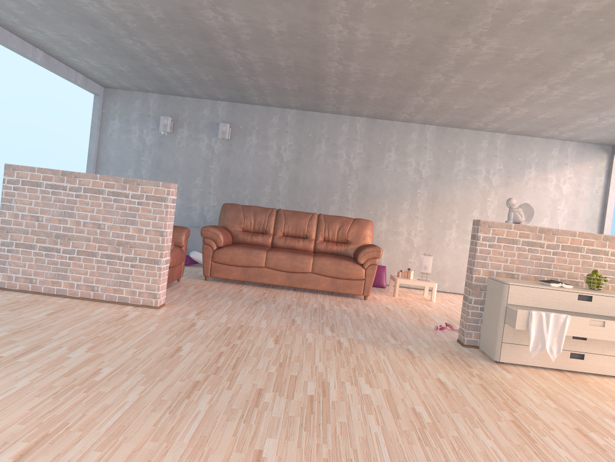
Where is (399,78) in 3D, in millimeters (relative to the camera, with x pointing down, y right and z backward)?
(-1610, 969, -5633)

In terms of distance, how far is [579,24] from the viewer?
3725 mm

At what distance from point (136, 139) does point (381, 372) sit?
6.07 meters

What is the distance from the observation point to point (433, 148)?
26.2ft

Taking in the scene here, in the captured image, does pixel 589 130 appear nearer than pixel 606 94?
No

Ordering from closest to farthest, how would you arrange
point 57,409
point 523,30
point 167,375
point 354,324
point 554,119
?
1. point 57,409
2. point 167,375
3. point 523,30
4. point 354,324
5. point 554,119

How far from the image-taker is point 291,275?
6.34 m

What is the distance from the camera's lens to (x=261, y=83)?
6.61m

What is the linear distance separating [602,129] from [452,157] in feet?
6.52

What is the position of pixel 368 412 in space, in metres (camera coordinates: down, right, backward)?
(0.90, 0.30, -2.63)

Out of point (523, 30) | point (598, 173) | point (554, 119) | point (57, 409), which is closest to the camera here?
point (57, 409)

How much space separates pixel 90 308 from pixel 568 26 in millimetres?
4115

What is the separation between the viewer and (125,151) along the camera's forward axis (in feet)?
26.6

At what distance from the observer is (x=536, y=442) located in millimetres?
2500

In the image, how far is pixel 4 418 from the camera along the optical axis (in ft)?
6.87

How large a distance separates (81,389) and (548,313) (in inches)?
118

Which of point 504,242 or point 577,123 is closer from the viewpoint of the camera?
point 504,242

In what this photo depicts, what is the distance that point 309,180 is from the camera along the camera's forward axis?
26.4ft

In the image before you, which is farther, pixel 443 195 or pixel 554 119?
pixel 443 195

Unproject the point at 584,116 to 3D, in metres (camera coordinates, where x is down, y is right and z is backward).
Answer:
(-1.36, 3.28, -6.32)

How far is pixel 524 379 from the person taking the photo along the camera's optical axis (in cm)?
361

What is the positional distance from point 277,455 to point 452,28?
3.37 m

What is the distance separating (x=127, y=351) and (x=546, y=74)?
14.1ft
